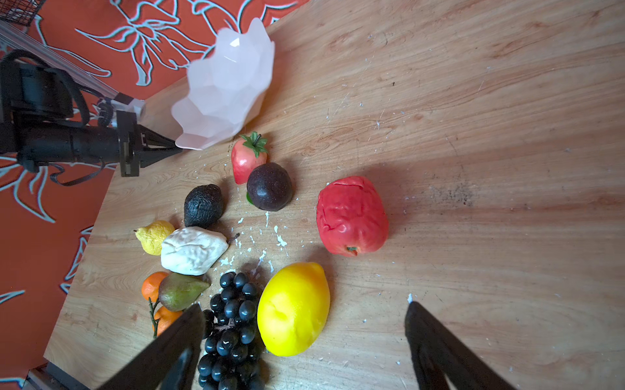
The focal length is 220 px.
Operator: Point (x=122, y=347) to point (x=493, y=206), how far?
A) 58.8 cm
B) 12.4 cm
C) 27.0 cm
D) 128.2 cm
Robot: A) 58.8 cm
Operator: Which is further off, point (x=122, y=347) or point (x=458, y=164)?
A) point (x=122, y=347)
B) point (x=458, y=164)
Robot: A) point (x=122, y=347)
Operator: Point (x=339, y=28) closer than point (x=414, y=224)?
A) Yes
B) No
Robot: B) No
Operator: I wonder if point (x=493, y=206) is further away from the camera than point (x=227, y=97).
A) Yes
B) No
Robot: B) No
